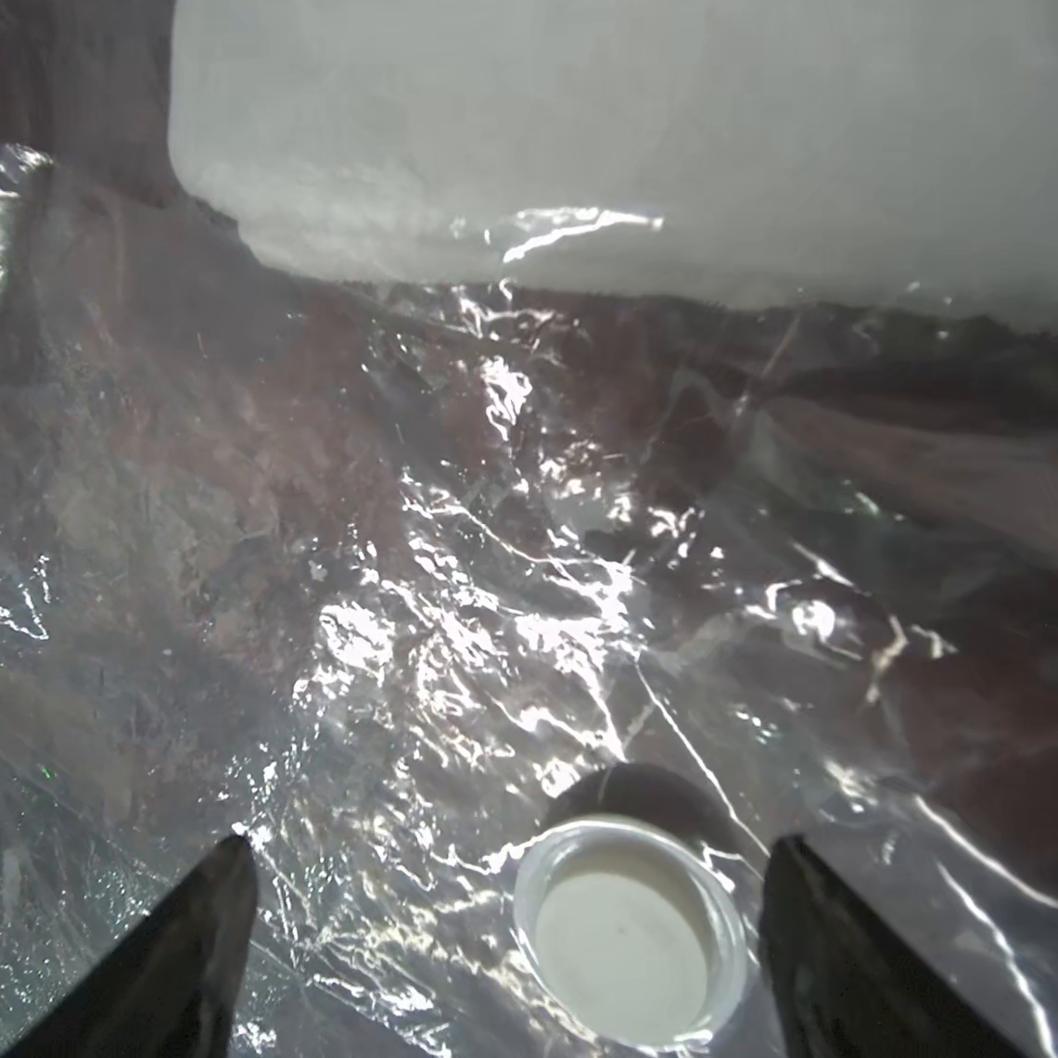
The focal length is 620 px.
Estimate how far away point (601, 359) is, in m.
0.143
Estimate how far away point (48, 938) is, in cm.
24.7
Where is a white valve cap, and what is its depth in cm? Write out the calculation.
Position in the image: (630, 939)
Endpoints: (557, 1000), (702, 864)
Span in pixels = √((702 − 557)² + (1000 − 864)²) = 199 px
Actual span ≈ 5.4 cm
Distance = focal length × actual span / span in pixels = 620 × 5.4 / 199 = 16.8 cm
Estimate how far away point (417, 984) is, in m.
0.189
